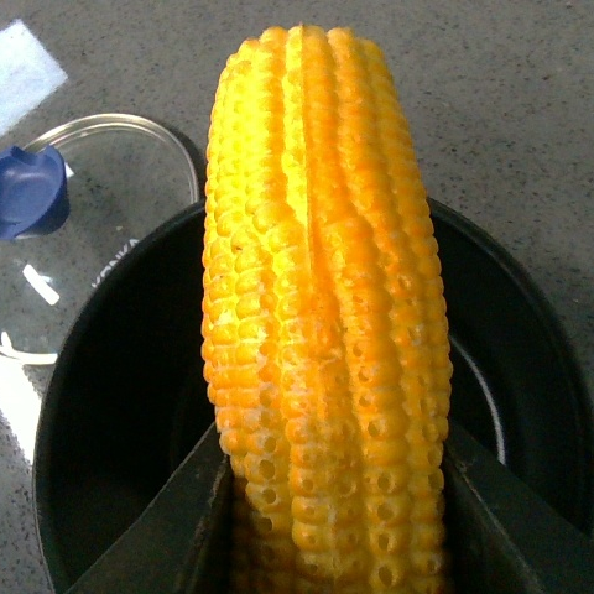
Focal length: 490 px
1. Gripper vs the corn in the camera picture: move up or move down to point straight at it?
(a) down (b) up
(b) up
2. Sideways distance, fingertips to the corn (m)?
Left: 0.003 meters
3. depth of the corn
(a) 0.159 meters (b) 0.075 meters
(b) 0.075 meters
